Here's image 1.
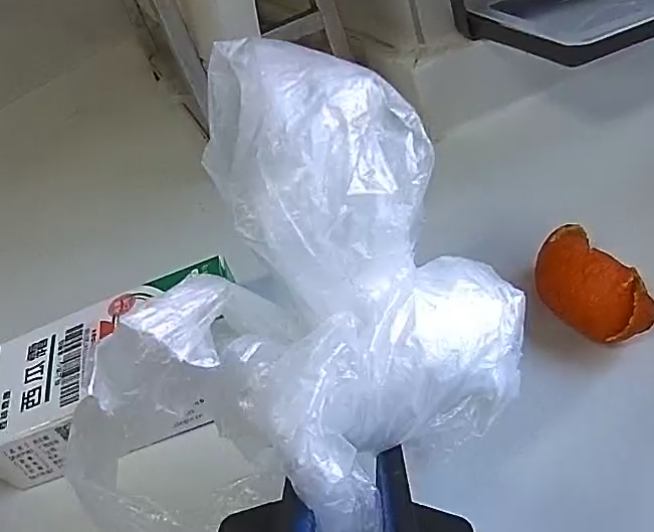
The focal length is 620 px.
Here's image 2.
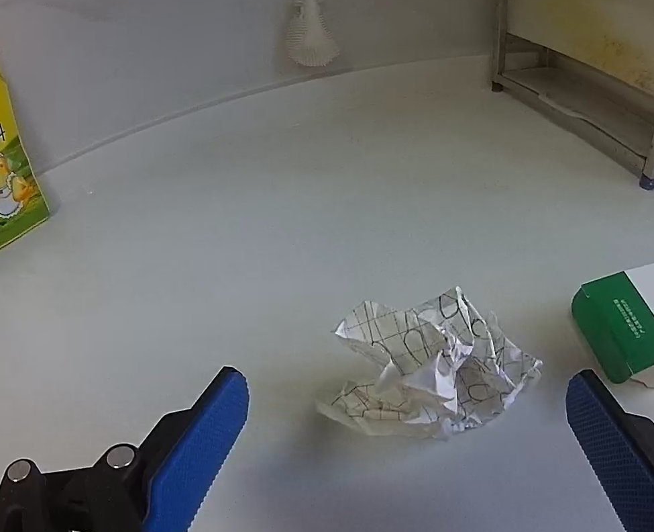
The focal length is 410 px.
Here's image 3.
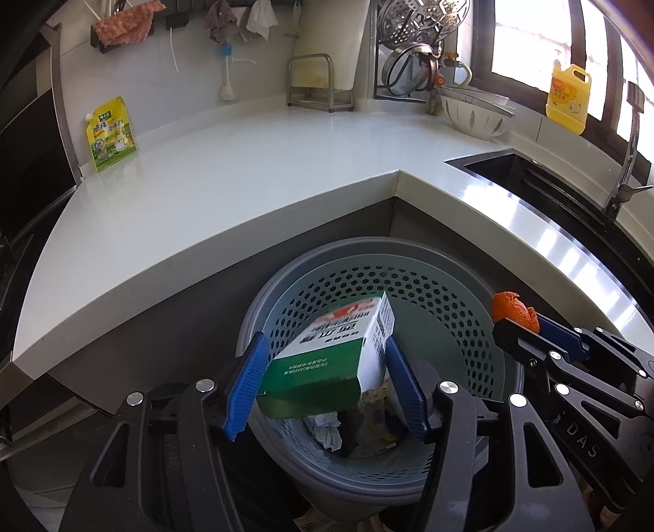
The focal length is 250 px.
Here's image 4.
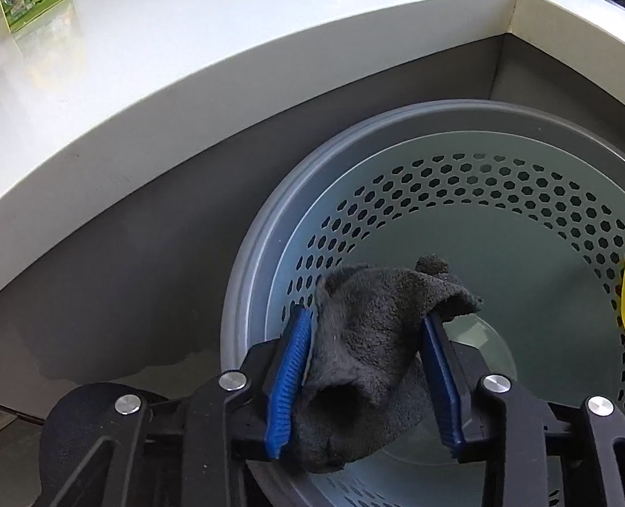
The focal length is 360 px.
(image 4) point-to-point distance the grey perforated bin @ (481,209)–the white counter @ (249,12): 0.213 meters
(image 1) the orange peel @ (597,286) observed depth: 0.168 meters
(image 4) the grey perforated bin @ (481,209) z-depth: 0.250 meters
